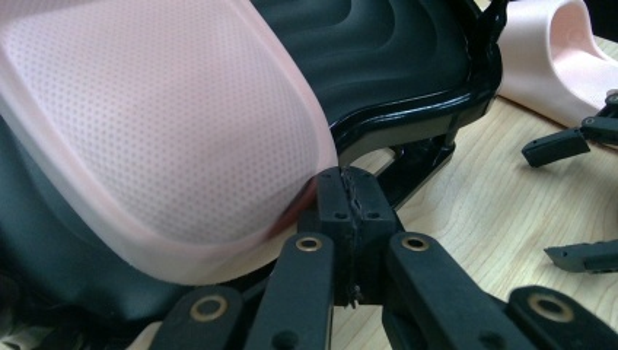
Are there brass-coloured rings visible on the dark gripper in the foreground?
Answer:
Yes, brass-coloured rings are visible on the gripper's dark parts.
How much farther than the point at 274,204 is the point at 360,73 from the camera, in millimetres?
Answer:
Around 69mm
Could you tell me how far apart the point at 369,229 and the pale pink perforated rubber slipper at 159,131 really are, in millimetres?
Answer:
Around 64mm
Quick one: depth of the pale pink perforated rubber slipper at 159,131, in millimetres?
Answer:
Around 90mm
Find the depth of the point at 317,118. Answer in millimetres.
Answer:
Around 114mm
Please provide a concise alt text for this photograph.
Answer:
A robotic gripper is positioned beside a pale pink slipper resting on a glossy black object.
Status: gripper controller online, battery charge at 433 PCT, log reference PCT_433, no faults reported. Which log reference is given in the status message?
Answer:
The log reference given in the status message is PCT_433.
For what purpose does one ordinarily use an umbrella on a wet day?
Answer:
One ordinarily uses an umbrella to stay sheltered from the rain.
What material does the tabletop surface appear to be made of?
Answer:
The surface appears to be made of light-coloured wood or a wood-effect laminate.
